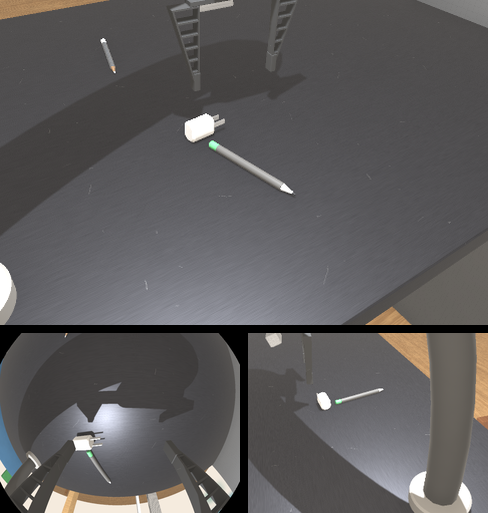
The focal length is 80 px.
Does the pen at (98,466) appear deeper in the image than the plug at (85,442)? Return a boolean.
True
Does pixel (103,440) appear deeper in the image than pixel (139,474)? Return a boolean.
False
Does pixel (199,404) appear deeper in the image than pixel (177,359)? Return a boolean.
True
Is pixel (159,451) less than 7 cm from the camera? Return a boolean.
False
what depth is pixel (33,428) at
14.3 cm
